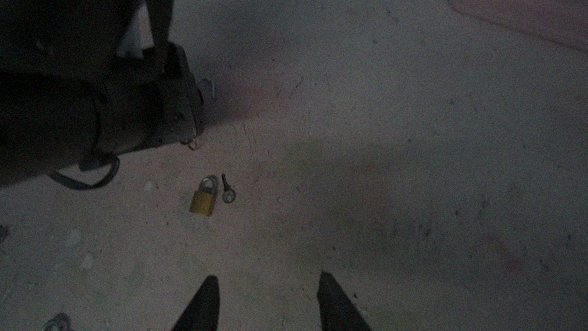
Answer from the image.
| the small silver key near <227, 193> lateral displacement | 3.5 cm to the left |
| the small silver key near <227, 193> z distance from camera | 22.6 cm |
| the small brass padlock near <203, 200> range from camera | 22.0 cm |
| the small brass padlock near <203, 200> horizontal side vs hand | left |
